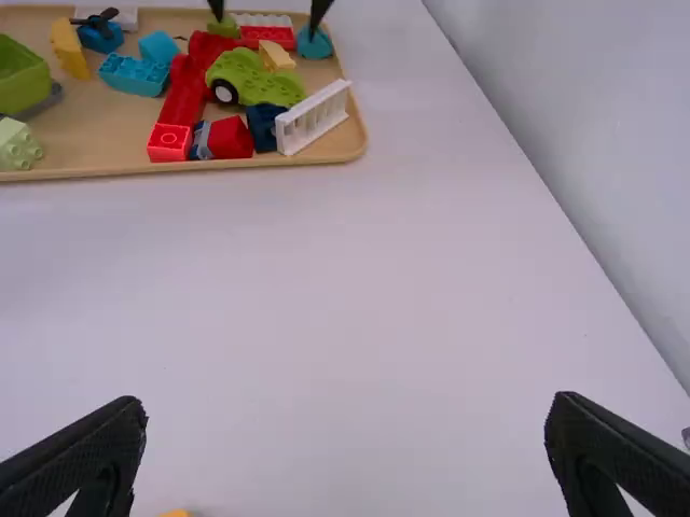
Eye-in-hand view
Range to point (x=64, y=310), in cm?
about 30.1 cm
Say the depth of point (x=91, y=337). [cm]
about 29.4 cm
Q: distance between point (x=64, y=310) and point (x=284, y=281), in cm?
about 15.9 cm
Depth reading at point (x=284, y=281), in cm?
about 34.1 cm
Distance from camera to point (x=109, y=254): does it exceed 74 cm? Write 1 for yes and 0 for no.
0
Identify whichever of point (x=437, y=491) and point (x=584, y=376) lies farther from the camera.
point (x=584, y=376)
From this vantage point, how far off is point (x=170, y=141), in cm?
about 37.2 cm
